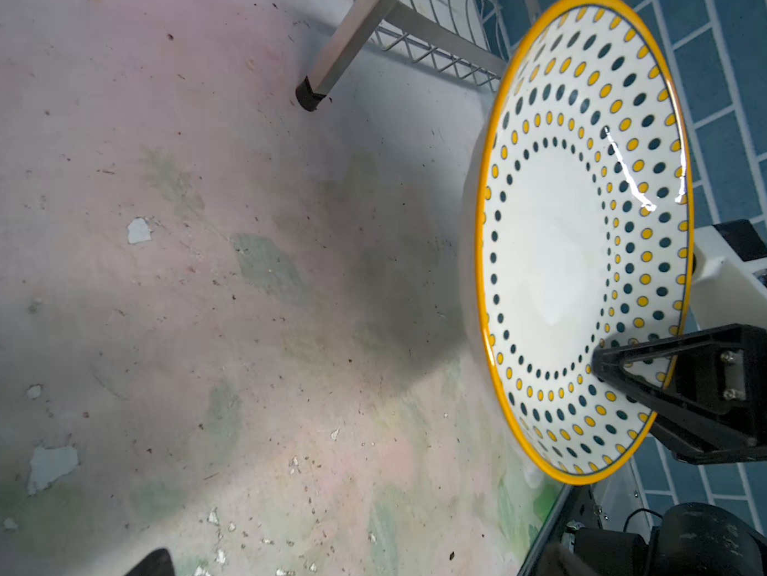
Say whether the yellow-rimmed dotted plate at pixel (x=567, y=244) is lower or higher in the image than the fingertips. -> higher
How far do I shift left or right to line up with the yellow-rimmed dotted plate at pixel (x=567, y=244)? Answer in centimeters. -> right 12.5cm
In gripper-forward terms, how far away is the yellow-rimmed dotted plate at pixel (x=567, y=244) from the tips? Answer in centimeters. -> ~15.7cm
